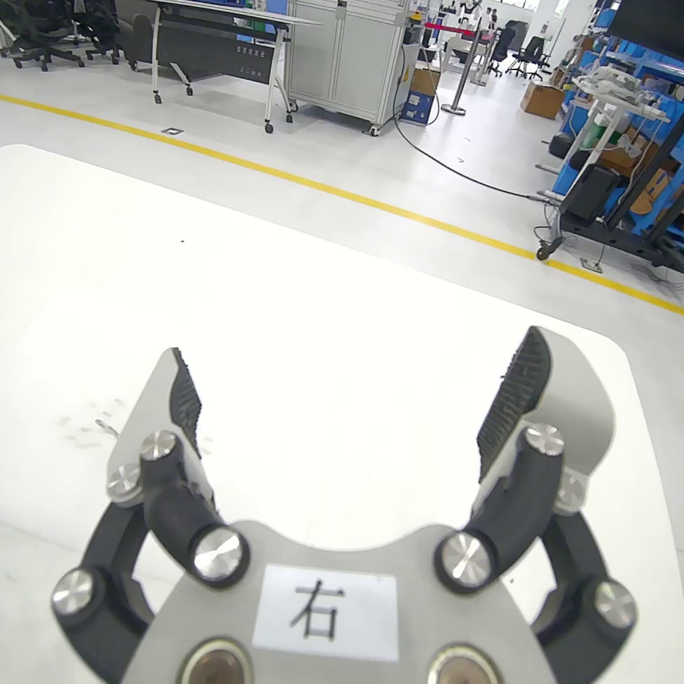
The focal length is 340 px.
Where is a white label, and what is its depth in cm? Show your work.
Location: (311, 611)
Endpoints: (259, 606), (397, 619)
Size in pixels = sqrt((397 - 259)**2 + (619 - 606)**2) = 139 px
Real size ~ 2.2 cm
Distance = focal length * real size / size in pixels = 340 * 2.2 / 139 = 5.4 cm
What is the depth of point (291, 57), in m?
2.863
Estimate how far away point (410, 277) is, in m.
0.428
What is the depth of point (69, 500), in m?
0.215
